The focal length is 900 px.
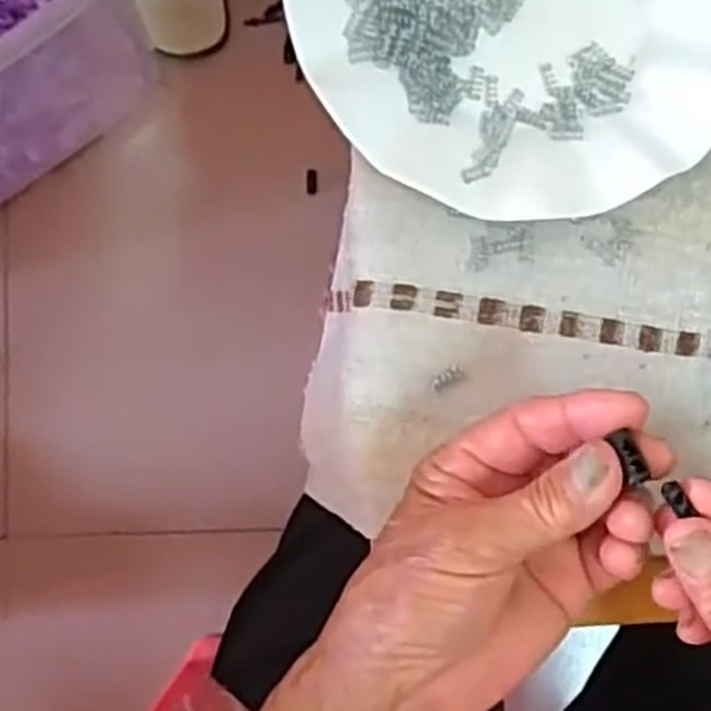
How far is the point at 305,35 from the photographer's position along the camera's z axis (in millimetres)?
364

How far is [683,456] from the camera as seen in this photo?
36.5cm

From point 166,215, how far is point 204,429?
8.30 inches

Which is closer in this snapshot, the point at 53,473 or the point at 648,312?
the point at 648,312

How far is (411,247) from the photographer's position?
0.373 m

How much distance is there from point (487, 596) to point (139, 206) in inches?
26.97

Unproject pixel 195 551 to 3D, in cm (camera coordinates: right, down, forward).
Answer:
(-15.4, 19.7, 92.7)

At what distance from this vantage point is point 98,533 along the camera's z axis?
2.930ft

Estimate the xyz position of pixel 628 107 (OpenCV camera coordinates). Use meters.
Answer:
(0.114, -0.103, 0.367)

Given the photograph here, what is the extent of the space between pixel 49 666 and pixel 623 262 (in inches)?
27.58

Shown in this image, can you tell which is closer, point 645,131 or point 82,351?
point 645,131

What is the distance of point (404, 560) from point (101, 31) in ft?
2.325

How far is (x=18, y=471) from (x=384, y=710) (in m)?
0.648

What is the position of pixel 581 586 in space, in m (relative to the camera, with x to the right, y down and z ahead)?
(0.082, 0.084, 0.315)

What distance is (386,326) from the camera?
372mm

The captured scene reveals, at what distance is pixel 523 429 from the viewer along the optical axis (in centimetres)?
30.4

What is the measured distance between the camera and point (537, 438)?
0.985ft

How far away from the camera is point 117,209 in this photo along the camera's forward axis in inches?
34.98

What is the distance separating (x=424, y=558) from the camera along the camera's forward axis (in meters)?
0.288

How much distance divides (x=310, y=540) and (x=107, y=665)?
1.709 ft
